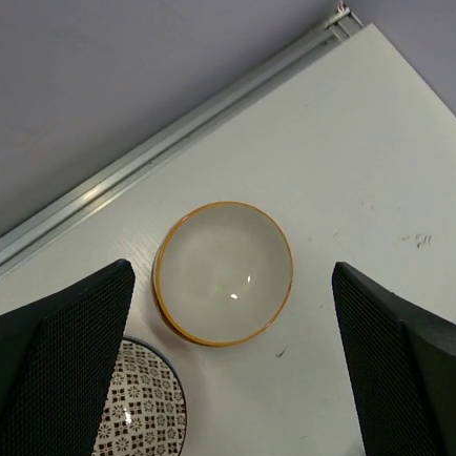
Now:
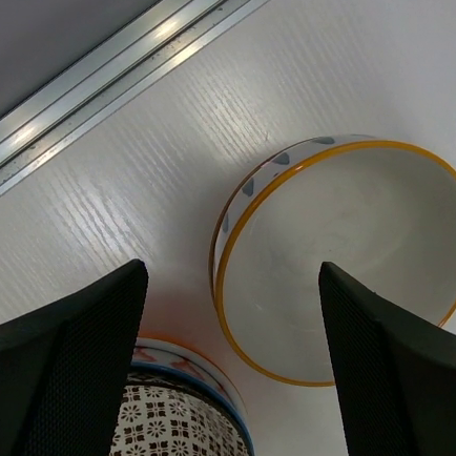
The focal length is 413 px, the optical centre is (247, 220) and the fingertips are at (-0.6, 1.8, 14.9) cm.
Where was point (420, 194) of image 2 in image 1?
[258, 236]
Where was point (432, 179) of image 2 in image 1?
[259, 224]
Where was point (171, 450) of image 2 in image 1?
[127, 393]
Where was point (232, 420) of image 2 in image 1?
[169, 367]
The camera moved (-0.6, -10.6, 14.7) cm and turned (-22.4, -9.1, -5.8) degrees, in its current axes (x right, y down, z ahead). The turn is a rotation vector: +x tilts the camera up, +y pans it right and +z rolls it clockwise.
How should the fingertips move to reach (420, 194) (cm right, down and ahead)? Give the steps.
In image 1: (258, 236)
Lens distortion: small
Corrected for the turn = (258, 236) rotated by (22.4, 9.1, 5.8) degrees = (335, 72)
Shift in y = 72 − 194 = -122 px
Pixels from centre = 72 − 220 = -148 px
Depth = (focal length × move down − pixels from centre × move ahead) / shift = (413 × (-10.6) − (-148) × 14.7) / (-122) = (-4377.8 − (-2175.6)) / (-122) = -2202.2 / (-122) = 18.1 cm
Right of the camera = (x − centre x) × depth / focal length = (420 − 247) × 18.1 / 413 = 7.6 cm
Down from the camera = (y − centre y) × depth / focal length = (194 − 220) × 18.1 / 413 = -1.1 cm
Offset = (right, down, depth) − fingertips = (7.6, -1.1, 18.1) − (-0.6, 1.8, 14.9) = (8.2, -2.9, 3.2) cm
Would closing now pinch that exact spot? no
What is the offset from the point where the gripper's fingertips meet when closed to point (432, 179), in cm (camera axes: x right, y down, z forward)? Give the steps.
In image 1: (259, 224)
Lens distortion: small
Corrected for the turn = (259, 224) rotated by (22.4, 9.1, 5.8) degrees = (338, 58)
Shift in y = 58 − 179 = -121 px
Pixels from centre = 58 − 220 = -162 px
Depth = (focal length × move down − pixels from centre × move ahead) / shift = (413 × (-10.6) − (-162) × 14.7) / (-121) = (-4377.8 − (-2381.4)) / (-121) = -1996.4 / (-121) = 16.5 cm
Right of the camera = (x − centre x) × depth / focal length = (432 − 247) × 16.5 / 413 = 7.4 cm
Down from the camera = (y − centre y) × depth / focal length = (179 − 220) × 16.5 / 413 = -1.6 cm
Offset = (right, down, depth) − fingertips = (7.4, -1.6, 16.5) − (-0.6, 1.8, 14.9) = (8.0, -3.4, 1.6) cm
Would closing now pinch that exact spot? no
